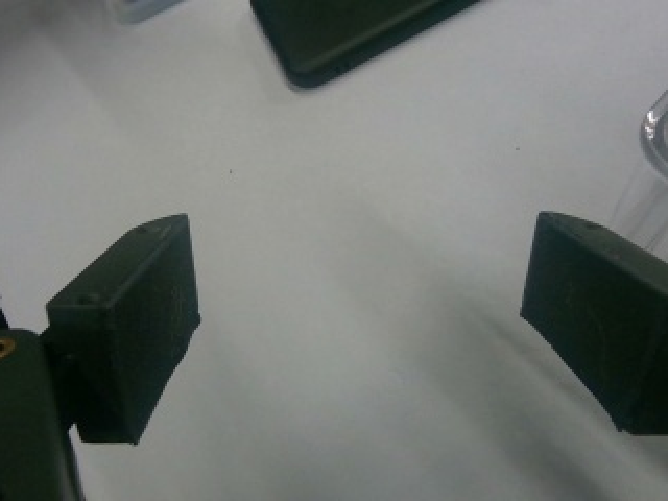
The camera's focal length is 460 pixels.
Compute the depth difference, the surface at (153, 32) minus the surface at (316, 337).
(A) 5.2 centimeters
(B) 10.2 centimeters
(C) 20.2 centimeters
(B)
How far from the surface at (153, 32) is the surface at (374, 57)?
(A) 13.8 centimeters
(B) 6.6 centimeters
(A)
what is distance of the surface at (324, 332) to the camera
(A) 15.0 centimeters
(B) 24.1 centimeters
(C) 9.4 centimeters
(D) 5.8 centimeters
(A)
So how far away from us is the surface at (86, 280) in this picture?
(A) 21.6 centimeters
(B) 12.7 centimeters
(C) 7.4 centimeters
(C)
